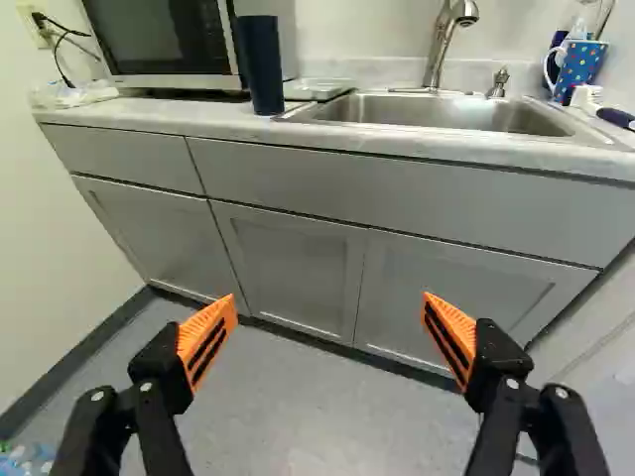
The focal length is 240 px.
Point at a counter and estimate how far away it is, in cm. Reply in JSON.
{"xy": [150, 117], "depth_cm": 56.6}
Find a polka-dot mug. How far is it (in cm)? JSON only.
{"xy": [578, 68], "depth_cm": 57.6}
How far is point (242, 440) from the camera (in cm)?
75.1
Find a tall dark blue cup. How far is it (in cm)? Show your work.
Location: (262, 63)
Edge pixels: (243, 66), (280, 63)
Apparent span = √((280 - 243)² + (66 - 63)²) = 37 px
Real span ≈ 7.7 cm
Depth = focal length × real span / apparent span = 240 × 7.7 / 37 = 49.9 cm
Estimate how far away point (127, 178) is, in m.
0.710
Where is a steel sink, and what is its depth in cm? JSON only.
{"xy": [556, 121], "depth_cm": 49.4}
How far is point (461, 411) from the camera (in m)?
0.801
